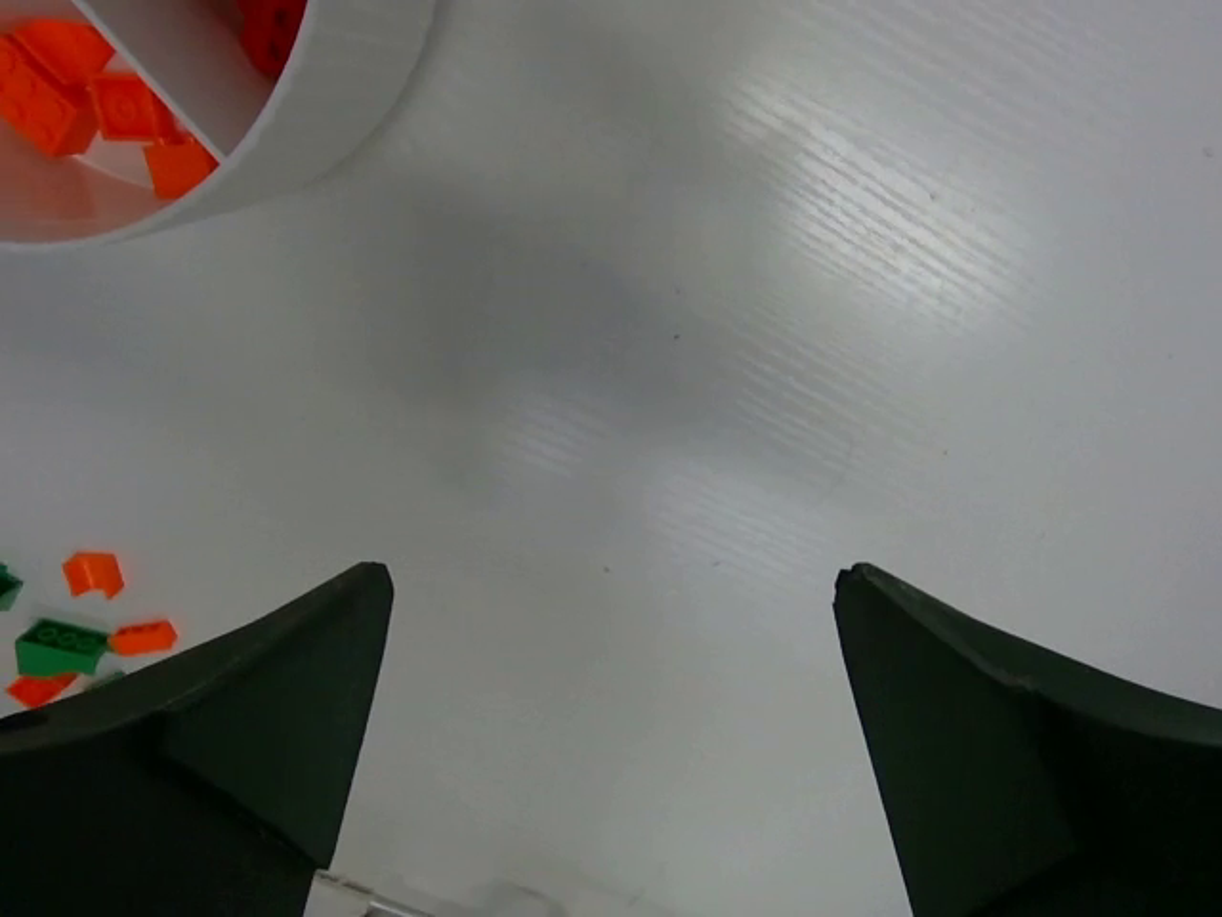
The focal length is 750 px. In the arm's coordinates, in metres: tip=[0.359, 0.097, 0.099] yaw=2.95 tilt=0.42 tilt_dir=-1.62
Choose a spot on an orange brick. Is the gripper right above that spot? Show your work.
Orange brick: at (138, 639)
Going straight down, the gripper lands at: (636, 387)
Error right in the picture ≈ -0.206 m
Error up in the picture ≈ -0.111 m
Picture right, in the arm's axes = (cos(yaw), sin(yaw)) = (cos(2.95), sin(2.95)) = (-0.982, 0.190)
Picture up, in the arm's axes = (-sin(yaw), cos(yaw)) = (-0.190, -0.982)
Move = error right × picture right + error up × picture up = -0.206 × (-0.982, 0.190) + (-0.111) × (-0.190, -0.982) = (0.223, 0.070) m
Target = tip + move = (0.359, 0.097) + (0.223, 0.070) = (0.582, 0.167) m
Distance to move = √(0.223² + 0.070²) = 0.234 m
Lined up (within 0.02 m)? 0.234 ≥ 0.02, so no
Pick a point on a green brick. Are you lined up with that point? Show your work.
Green brick: at (58, 648)
Going straight down, the gripper lands at: (636, 387)
Error right in the picture ≈ -0.235 m
Error up in the picture ≈ -0.112 m
Picture right, in the arm's axes = (cos(yaw), sin(yaw)) = (cos(2.95), sin(2.95)) = (-0.982, 0.190)
Picture up, in the arm's axes = (-sin(yaw), cos(yaw)) = (-0.190, -0.982)
Move = error right × picture right + error up × picture up = -0.235 × (-0.982, 0.190) + (-0.112) × (-0.190, -0.982) = (0.252, 0.065) m
Target = tip + move = (0.359, 0.097) + (0.252, 0.065) = (0.611, 0.162) m
Distance to move = √(0.252² + 0.065²) = 0.260 m
Lined up (within 0.02 m)? 0.260 ≥ 0.02, so no
